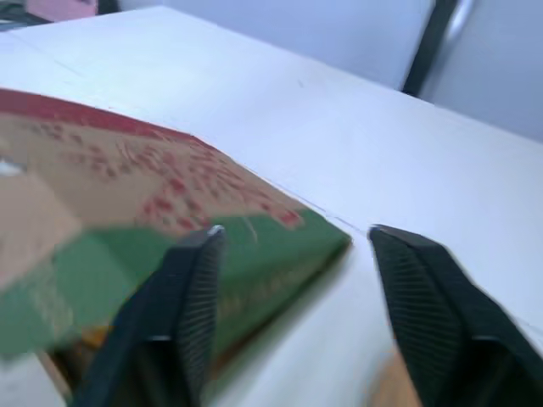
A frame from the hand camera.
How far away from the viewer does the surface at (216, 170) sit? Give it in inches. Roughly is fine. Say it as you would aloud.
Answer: eleven inches
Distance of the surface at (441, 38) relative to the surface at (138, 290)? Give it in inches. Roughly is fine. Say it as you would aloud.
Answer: thirty-one inches
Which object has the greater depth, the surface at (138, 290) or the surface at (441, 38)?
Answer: the surface at (441, 38)
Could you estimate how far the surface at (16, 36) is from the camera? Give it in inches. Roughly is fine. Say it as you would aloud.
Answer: twenty-two inches
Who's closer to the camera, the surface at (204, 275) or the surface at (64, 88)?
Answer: the surface at (204, 275)
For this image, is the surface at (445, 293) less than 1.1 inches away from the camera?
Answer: no
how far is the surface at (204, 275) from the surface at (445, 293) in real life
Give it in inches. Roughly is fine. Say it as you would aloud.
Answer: two inches
